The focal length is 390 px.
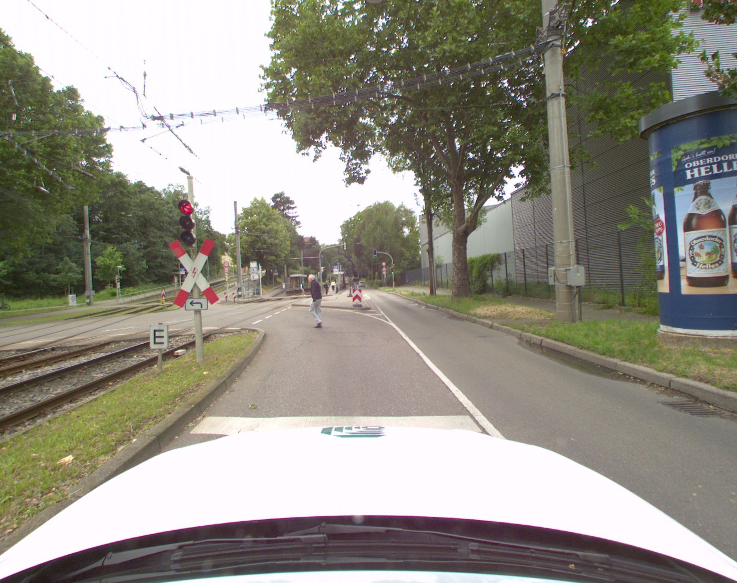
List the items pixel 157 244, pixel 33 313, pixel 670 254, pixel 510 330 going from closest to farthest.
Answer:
1. pixel 670 254
2. pixel 510 330
3. pixel 33 313
4. pixel 157 244

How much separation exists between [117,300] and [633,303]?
149 ft

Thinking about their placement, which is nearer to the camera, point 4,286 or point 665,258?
point 665,258

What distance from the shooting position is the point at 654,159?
24.2 ft

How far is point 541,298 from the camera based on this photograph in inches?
765

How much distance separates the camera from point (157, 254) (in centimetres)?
6219

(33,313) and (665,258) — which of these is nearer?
(665,258)

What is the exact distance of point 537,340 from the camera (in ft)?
31.8

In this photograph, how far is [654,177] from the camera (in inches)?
290

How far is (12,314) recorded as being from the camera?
101 ft

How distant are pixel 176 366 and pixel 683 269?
29.6 feet

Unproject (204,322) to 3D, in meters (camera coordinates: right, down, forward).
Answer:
(-7.16, 1.33, 16.61)

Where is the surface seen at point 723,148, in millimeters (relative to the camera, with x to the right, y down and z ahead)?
(5717, -2300, 6608)

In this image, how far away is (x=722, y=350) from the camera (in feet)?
21.3

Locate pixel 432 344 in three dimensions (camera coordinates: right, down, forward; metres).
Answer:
(1.47, 1.24, 9.45)

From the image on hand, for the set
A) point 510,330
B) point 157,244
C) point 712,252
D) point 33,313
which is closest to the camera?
point 712,252

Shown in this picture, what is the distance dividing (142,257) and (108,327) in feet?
170

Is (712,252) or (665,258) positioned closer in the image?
(712,252)

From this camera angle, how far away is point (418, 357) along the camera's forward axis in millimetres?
7802

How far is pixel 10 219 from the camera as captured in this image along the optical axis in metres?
27.5

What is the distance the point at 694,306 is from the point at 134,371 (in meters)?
10.3

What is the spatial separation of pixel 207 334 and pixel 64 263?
54760mm

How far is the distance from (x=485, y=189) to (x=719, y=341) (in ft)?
38.0
